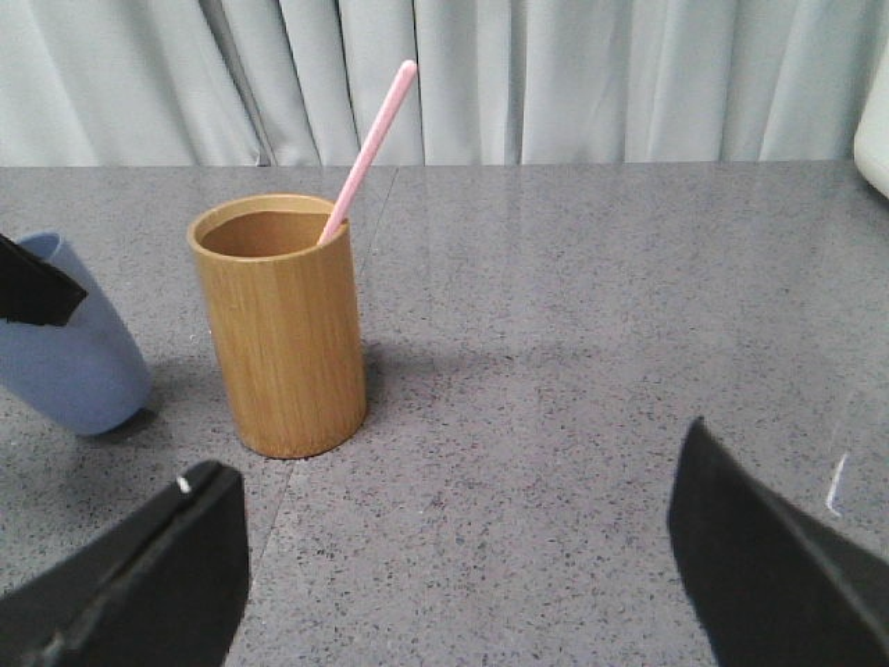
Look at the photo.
Would an arrow drawn from the gripper pointing away from the cup aim to the right or left? Format: JSON
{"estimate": "right"}
Mirror this picture across its horizontal midline: is the cup now right or left of centre? Format: JSON
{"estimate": "left"}
